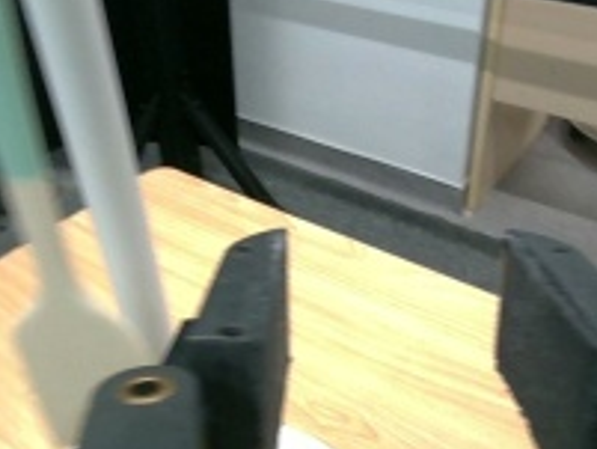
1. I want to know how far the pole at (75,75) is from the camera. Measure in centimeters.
Approximately 20 centimeters.
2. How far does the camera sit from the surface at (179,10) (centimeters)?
Approximately 163 centimeters.
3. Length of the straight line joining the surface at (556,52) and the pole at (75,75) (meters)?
Approximately 1.39 meters.
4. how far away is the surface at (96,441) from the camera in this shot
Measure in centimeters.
Approximately 6 centimeters.
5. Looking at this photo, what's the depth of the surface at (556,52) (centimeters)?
Approximately 139 centimeters.
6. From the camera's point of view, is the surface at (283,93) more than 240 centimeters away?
No.
